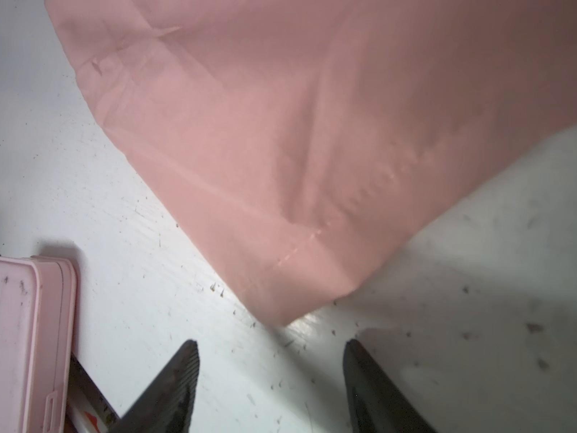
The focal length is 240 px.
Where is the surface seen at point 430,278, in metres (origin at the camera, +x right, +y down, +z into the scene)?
(0.051, 0.021, 0.092)

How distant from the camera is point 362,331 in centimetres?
10.0

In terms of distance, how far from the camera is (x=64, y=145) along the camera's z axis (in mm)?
196

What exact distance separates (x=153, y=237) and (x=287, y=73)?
0.119m

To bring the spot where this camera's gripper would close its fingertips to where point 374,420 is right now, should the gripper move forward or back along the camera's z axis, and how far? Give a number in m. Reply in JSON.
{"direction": "back", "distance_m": 0.023}

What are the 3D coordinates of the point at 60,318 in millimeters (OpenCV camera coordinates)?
(-166, 70, 166)

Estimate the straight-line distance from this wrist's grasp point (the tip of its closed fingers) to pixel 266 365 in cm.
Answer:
2.8

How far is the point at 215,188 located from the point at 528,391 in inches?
5.20

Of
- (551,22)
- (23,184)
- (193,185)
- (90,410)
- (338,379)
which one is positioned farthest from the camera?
(23,184)

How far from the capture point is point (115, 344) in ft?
0.528

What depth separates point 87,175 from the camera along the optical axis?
0.589 feet

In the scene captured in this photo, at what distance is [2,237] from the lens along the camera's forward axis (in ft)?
0.810

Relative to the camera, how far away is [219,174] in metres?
0.114

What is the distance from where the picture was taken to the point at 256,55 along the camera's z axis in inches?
3.97

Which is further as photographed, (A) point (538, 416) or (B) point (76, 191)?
(B) point (76, 191)

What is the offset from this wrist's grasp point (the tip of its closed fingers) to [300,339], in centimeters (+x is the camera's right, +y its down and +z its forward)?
(1.3, 0.2, 1.5)

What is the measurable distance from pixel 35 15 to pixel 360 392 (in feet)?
1.346

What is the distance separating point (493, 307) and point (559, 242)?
0.084 ft

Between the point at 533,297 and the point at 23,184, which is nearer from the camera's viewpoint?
the point at 533,297

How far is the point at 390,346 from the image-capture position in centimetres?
9.6

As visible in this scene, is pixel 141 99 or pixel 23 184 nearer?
pixel 141 99

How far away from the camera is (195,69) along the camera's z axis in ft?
0.386

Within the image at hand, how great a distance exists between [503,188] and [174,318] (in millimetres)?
162

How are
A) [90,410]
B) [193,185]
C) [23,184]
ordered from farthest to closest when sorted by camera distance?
[23,184], [90,410], [193,185]

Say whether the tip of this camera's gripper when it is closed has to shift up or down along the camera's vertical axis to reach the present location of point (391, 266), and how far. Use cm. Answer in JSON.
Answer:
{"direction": "up", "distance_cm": 3.1}

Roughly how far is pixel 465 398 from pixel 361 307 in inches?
1.58

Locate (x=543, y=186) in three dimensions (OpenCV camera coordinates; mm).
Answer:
(78, -9, 80)
